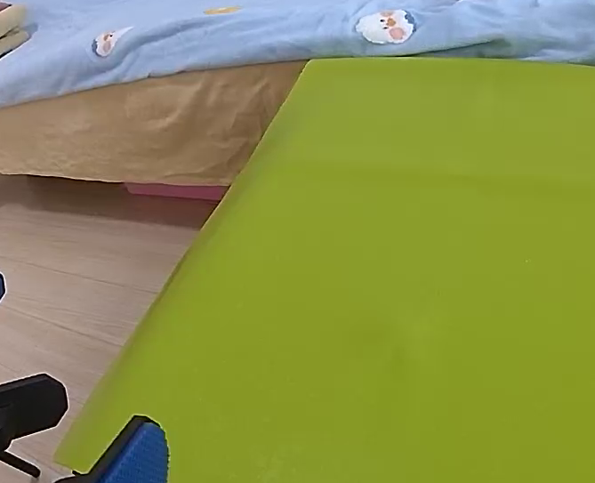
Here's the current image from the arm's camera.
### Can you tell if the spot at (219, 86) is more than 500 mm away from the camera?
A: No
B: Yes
B: Yes

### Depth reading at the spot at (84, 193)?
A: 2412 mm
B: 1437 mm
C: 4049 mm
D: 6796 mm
B: 1437 mm

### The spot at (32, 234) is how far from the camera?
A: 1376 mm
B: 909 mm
A: 1376 mm

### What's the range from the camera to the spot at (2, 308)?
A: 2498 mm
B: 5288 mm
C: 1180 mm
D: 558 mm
C: 1180 mm

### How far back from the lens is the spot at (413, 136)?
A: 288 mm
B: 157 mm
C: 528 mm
C: 528 mm

